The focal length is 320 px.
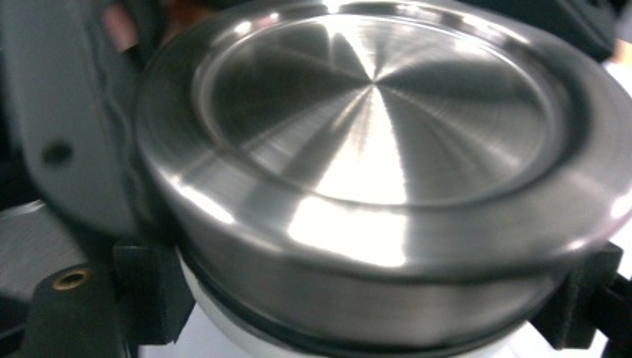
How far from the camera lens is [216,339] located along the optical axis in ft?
0.628
